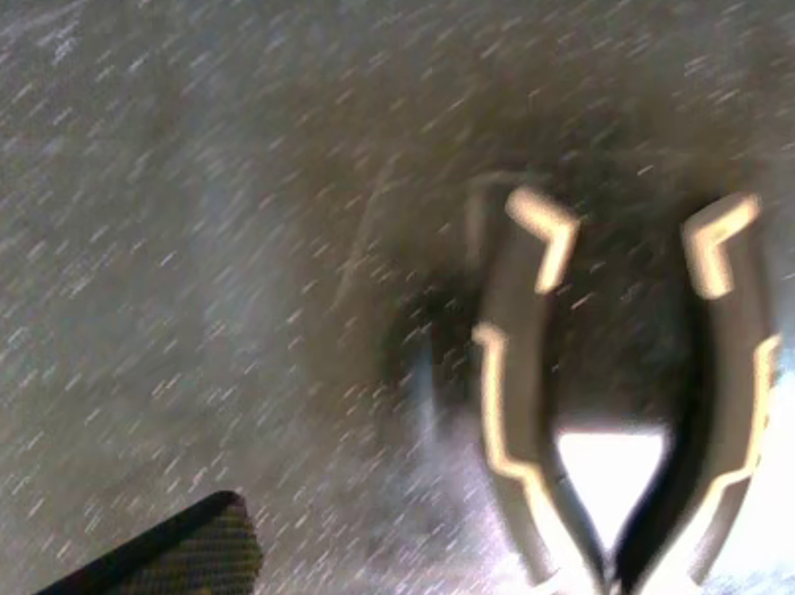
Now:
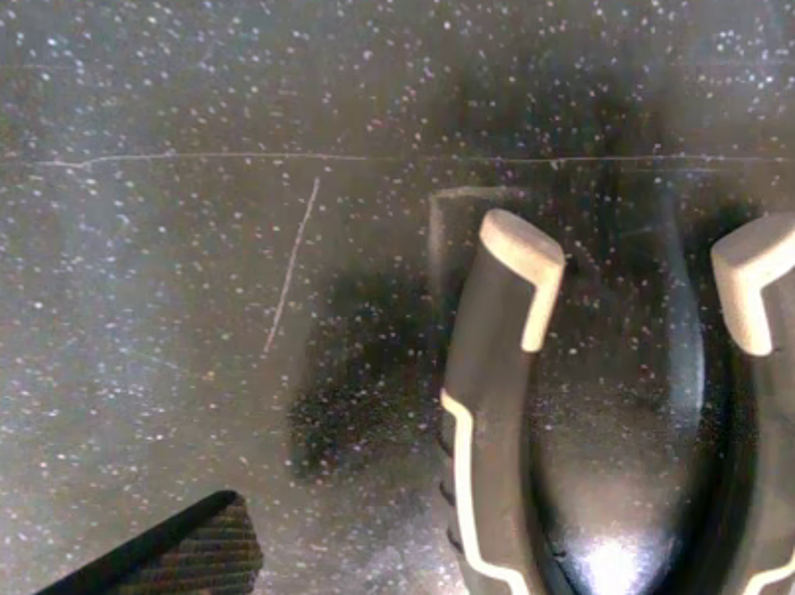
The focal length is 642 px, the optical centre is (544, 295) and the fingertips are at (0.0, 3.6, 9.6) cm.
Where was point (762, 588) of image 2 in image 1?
[725, 488]
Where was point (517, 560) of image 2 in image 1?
[531, 462]
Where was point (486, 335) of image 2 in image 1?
[512, 281]
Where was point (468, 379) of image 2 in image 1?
[497, 314]
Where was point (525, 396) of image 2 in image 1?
[542, 335]
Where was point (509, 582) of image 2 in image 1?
[525, 478]
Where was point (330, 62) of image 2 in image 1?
[400, 78]
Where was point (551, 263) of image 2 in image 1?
[562, 225]
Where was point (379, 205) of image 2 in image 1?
[431, 186]
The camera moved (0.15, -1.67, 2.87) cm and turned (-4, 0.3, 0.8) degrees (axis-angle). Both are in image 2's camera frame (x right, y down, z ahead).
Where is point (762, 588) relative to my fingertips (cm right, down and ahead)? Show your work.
In image 1: (725, 488)
Lens distortion: small
Without the rotation = (725, 488) rotated by (4, -0.3, -0.8) degrees = (720, 437)
Disparity in y = 437 − 588 = -151 px
Pixels from centre = 437 − 295 = 142 px
Depth = (focal length × move down − pixels from centre × move ahead) ÷ disparity = (642 × (-1.67) − 142 × 2.87) ÷ (-151) = (-1072.14 − 407.54) ÷ (-151) = -1479.68 ÷ (-151) = 9.8 cm
Right of the camera = (x − centre x) × depth ÷ focal length = (762 − 544) × 9.8 ÷ 642 = 3.3 cm
Down from the camera = (y − centre y) × depth ÷ focal length = (588 − 295) × 9.8 ÷ 642 = 4.5 cm
Offset = (right, down, depth) − fingertips = (3.3, 4.5, 9.8) − (0.0, 3.6, 9.6) = (3.3, 0.9, 0.2) cm
Is that point where the fingertips would close? maybe
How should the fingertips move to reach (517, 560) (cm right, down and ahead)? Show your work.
In image 1: (531, 462)
Lens distortion: small
Without the rotation = (531, 462) rotated by (4, -0.3, -0.8) degrees = (530, 415)
Disparity in y = 415 − 560 = -145 px
Pixels from centre = 415 − 295 = 120 px
Depth = (focal length × move down − pixels from centre × move ahead) ÷ disparity = (642 × (-1.67) − 120 × 2.87) ÷ (-145) = (-1072.14 − 344.4) ÷ (-145) = -1416.54 ÷ (-145) = 9.8 cm
Right of the camera = (x − centre x) × depth ÷ focal length = (517 − 544) × 9.8 ÷ 642 = -0.4 cm
Down from the camera = (y − centre y) × depth ÷ focal length = (560 − 295) × 9.8 ÷ 642 = 4.0 cm
Offset = (right, down, depth) − fingertips = (-0.4, 4.0, 9.8) − (0.0, 3.6, 9.6) = (-0.4, 0.4, 0.2) cm
Is that point where the fingertips would close? yes
